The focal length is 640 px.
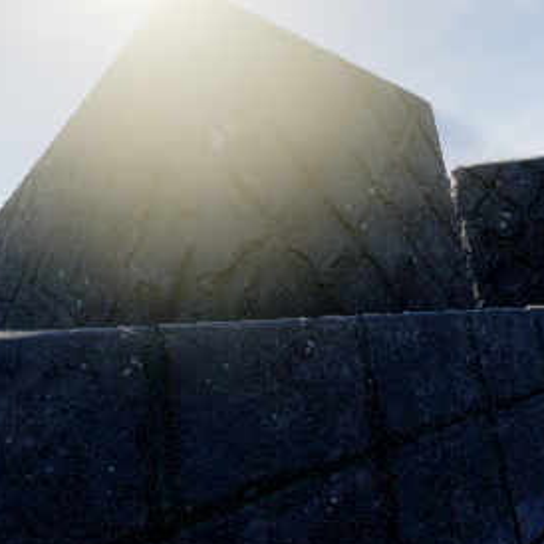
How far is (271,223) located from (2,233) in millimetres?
938

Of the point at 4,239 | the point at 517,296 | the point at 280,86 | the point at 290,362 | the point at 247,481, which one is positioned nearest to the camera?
the point at 247,481

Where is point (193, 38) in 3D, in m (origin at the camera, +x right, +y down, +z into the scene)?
(-0.20, -0.61, 1.66)

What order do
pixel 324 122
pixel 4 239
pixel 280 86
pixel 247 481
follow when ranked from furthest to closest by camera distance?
pixel 4 239 > pixel 324 122 > pixel 280 86 > pixel 247 481

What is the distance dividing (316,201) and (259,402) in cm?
84

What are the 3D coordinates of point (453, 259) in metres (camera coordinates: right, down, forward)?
(0.71, -0.05, 2.42)

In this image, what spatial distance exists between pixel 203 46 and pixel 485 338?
3.74ft

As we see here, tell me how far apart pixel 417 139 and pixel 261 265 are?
1.12 metres

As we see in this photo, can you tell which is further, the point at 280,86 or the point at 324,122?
the point at 324,122

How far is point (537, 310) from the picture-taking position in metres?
2.19

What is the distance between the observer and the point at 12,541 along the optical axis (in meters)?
0.85

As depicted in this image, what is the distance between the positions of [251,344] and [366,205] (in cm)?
101

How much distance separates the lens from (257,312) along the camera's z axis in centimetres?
160

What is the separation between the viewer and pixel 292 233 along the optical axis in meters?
1.76

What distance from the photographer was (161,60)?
170 cm

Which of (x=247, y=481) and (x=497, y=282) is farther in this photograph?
(x=497, y=282)

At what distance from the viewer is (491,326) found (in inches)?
74.1

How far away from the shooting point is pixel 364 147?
2127 mm

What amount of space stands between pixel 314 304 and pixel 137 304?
0.44 metres

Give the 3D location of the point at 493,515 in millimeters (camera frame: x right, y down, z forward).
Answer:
(564, 604, 1627)

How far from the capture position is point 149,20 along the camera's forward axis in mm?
1745

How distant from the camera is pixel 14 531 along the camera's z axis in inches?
33.5

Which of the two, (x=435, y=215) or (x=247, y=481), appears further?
(x=435, y=215)
